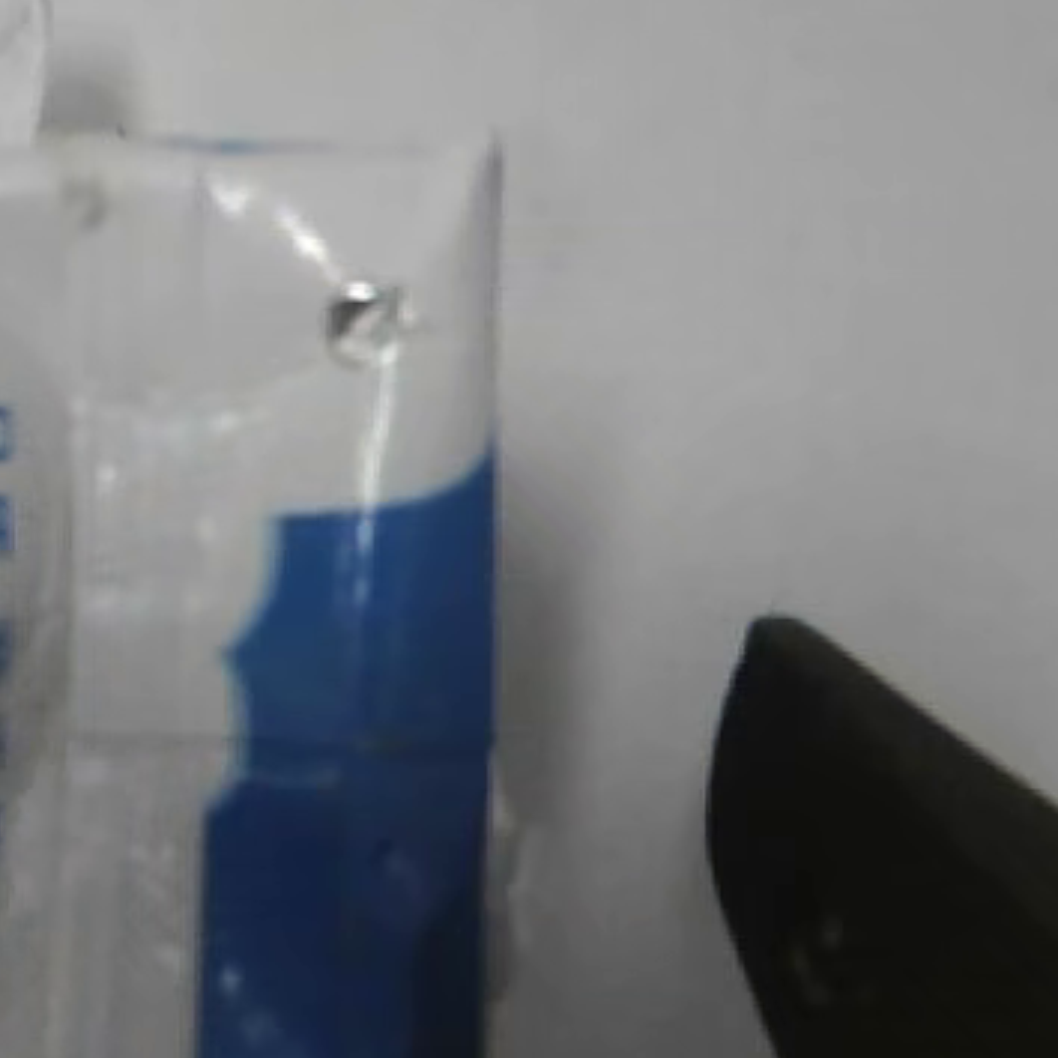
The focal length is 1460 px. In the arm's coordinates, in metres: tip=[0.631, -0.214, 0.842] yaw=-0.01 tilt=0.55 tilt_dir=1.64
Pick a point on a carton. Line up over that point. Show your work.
Carton: at (210, 715)
Where the gripper would land: (309, 755)
Gap right in the picture: about -0.004 m
Gap up in the picture: about 0.006 m
Picture right, in the arm's axes = (cos(yaw), sin(yaw)) = (cos(-0.01), sin(-0.01)) = (1.000, -0.010)
Picture up, in the arm's axes = (-sin(yaw), cos(yaw)) = (0.010, 1.000)
Move = gap right * picture right + gap up * picture up = -0.004 * (1.000, -0.010) + 0.006 * (0.010, 1.000) = (-0.004, 0.006) m
Target = tip + move = (0.631, -0.214) + (-0.004, 0.006) = (0.627, -0.208) m
Length of the move = sqrt((-0.004)^2 + 0.006^2) = 0.007 m
Already lined up (within 0.02 m)? 0.007 < 0.02, so yes
